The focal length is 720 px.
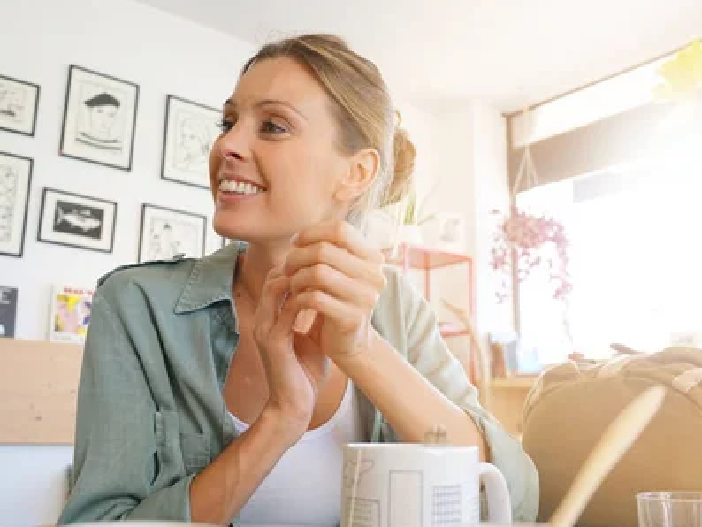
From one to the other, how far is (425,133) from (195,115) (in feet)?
5.07

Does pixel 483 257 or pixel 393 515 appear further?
pixel 483 257

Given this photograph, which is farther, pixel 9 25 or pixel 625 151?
pixel 625 151

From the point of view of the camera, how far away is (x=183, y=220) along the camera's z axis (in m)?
3.24

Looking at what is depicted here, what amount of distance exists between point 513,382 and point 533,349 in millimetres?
337

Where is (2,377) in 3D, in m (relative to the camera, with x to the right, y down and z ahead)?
(-1.25, 0.41, 2.61)

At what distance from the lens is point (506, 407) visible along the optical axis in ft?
11.7

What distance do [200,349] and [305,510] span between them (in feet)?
0.86

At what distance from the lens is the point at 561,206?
409 cm

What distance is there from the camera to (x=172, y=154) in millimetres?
3259

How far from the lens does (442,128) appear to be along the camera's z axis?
4.39 metres

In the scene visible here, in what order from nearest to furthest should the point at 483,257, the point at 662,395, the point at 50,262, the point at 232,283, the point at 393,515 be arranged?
the point at 662,395, the point at 393,515, the point at 232,283, the point at 50,262, the point at 483,257

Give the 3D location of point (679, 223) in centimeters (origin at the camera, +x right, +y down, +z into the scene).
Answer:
(164, -20, 352)

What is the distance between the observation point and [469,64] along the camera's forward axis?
12.4 ft

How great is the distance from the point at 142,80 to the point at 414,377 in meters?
2.69

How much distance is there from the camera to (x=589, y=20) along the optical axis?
3.31 metres

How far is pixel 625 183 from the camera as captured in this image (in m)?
3.79

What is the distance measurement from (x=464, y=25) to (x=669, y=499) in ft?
10.00

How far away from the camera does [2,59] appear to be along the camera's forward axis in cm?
285

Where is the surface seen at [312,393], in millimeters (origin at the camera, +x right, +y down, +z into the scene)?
(-47, 157, 864)

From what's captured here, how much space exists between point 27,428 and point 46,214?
822mm

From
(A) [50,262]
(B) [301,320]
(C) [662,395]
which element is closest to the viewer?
(C) [662,395]

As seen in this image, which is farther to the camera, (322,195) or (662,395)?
(322,195)
